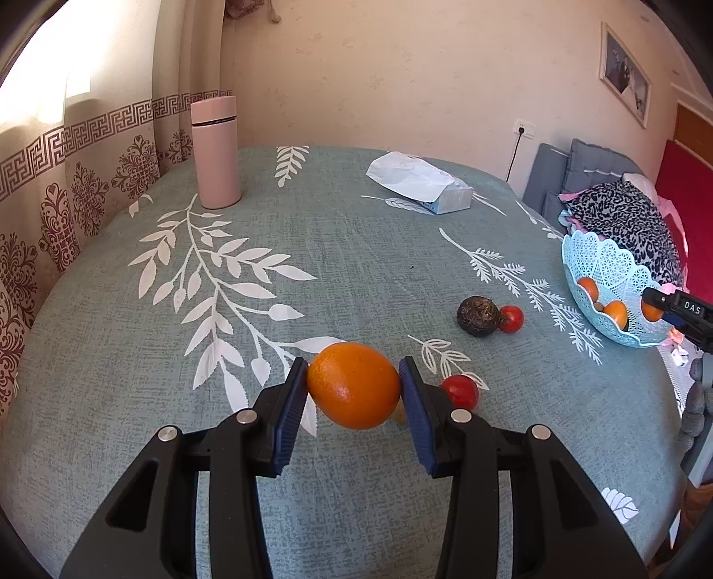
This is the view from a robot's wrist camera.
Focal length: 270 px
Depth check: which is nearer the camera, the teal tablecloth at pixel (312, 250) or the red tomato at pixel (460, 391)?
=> Measured from the camera, the closer of the teal tablecloth at pixel (312, 250) and the red tomato at pixel (460, 391) is the red tomato.
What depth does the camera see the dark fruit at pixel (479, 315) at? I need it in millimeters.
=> The dark fruit at pixel (479, 315) lies at roughly 219 mm from the camera.
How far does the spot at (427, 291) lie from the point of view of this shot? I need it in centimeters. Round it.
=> The z-distance from the camera to the spot at (427, 291) is 26 cm.
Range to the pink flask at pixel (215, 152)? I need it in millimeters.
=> The range from the camera to the pink flask at pixel (215, 152) is 297 mm.
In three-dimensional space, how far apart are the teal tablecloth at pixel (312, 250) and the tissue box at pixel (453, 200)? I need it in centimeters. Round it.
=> The straight-line distance between the teal tablecloth at pixel (312, 250) and the tissue box at pixel (453, 200) is 25 cm.
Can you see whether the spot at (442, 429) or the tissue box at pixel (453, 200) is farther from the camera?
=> Comparing the spot at (442, 429) with the tissue box at pixel (453, 200), the object at greater depth is the tissue box at pixel (453, 200).
